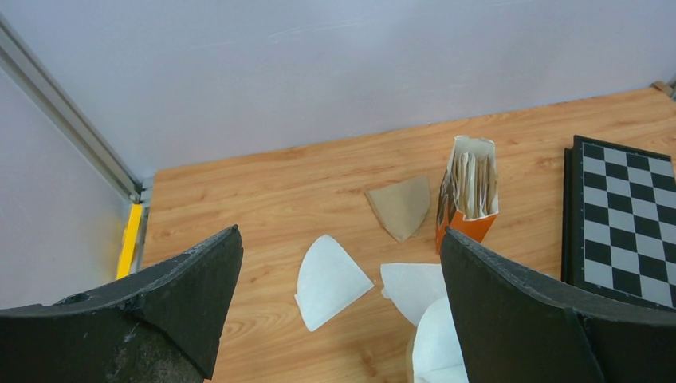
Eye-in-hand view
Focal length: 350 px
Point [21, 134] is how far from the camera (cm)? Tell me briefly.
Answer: It's about 44.2 cm away.
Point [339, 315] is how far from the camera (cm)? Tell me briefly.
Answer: It's about 49.8 cm away.
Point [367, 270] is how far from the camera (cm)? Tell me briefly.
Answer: It's about 53.7 cm away.
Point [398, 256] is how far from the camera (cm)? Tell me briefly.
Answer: It's about 55.0 cm away.
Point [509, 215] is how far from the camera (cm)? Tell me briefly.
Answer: It's about 58.7 cm away.
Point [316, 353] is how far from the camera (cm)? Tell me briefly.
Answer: It's about 46.9 cm away.
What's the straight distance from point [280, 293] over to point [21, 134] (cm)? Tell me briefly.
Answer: Somewhere around 40.1 cm.
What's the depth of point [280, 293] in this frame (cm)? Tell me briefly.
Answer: Point [280, 293] sits about 52.0 cm away.
